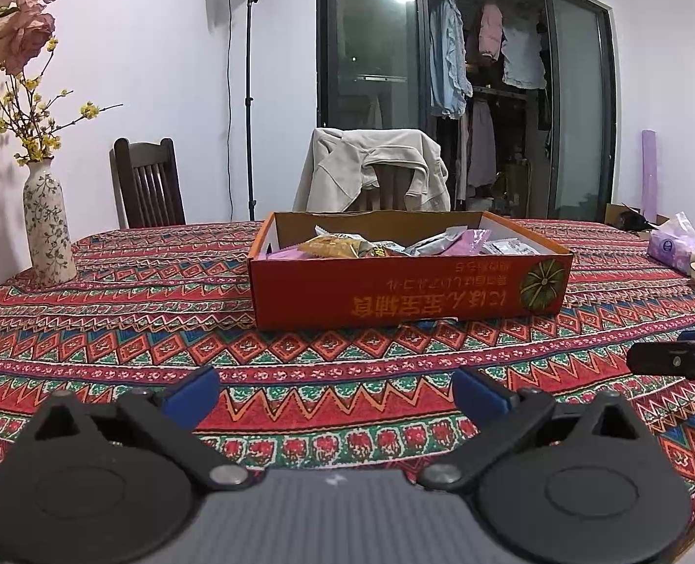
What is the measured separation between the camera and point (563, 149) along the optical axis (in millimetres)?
2291

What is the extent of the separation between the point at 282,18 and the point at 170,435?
2.223 m

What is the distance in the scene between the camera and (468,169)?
3.334 m

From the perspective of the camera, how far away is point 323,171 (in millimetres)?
1294

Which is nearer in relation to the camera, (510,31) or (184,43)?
(184,43)

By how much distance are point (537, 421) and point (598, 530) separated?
41mm

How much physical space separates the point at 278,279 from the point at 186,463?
255 mm

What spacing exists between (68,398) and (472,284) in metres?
0.325

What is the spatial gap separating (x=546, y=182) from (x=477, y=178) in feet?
2.482

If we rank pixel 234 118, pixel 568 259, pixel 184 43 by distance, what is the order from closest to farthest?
pixel 568 259 → pixel 184 43 → pixel 234 118

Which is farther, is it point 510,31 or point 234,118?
point 510,31

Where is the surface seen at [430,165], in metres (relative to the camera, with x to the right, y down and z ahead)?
(0.319, -0.445, 1.330)

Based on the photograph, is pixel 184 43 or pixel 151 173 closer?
pixel 151 173

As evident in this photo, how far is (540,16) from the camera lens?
7.600ft

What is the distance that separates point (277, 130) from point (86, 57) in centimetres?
134.7

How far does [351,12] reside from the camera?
183.2 cm

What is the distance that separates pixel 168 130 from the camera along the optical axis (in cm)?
114.4

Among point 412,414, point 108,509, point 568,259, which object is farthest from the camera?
point 568,259

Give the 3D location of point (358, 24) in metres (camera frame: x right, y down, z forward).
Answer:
(0.080, -1.605, 1.870)

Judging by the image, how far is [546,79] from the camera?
103.90 inches

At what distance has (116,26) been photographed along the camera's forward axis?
67.5 centimetres

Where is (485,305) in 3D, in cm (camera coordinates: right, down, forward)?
(13.8, 2.3, 34.7)

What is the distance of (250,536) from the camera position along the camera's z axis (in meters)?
0.043
